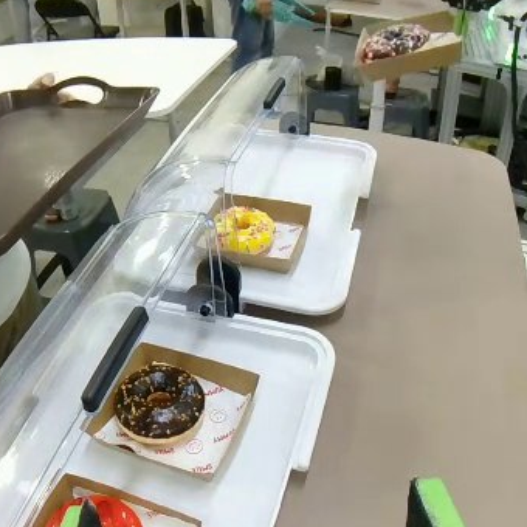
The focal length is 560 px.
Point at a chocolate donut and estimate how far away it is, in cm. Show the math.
Position in the image: (160, 402)
Edge pixels: (115, 404), (203, 404)
Size in the image = 203 - 115 = 88 px
Physical size ≈ 8.9 cm
Distance = focal length × physical size / size in the image = 560 × 8.9 / 88 = 56.6 cm
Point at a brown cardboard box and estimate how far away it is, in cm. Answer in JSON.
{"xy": [228, 377], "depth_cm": 59.4}
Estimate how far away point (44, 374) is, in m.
0.414
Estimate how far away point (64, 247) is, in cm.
173.0
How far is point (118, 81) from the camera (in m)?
1.319
